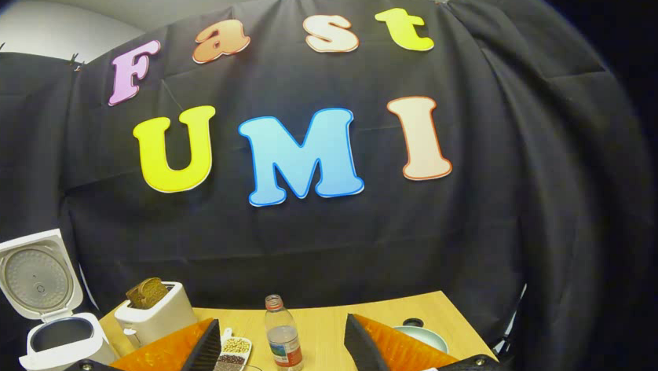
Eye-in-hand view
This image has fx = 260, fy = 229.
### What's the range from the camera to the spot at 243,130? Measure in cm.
72.2 centimeters

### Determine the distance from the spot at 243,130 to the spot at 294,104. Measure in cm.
18.2 centimeters

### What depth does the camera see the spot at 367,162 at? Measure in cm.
74.6 centimeters

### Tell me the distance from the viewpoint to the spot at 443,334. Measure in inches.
17.5 inches

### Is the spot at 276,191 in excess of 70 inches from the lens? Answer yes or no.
no

